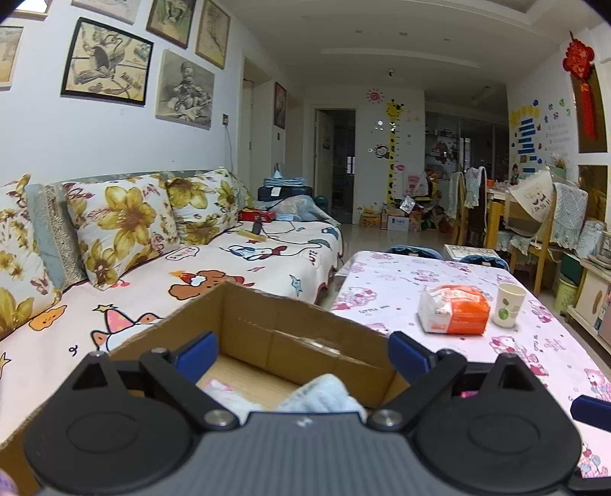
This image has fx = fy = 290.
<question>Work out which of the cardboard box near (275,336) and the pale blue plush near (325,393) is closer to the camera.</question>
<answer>The pale blue plush is in front.</answer>
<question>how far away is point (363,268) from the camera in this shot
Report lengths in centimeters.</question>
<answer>Looks like 75.2 centimeters.</answer>
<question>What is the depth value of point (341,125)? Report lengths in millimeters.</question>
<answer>It's 4165 millimeters away.</answer>
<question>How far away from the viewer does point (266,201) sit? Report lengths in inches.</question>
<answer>I'd estimate 72.8 inches.</answer>
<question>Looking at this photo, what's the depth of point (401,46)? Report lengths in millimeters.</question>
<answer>Estimated at 2091 millimeters.</answer>
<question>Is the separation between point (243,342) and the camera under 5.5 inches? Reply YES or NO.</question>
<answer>NO</answer>
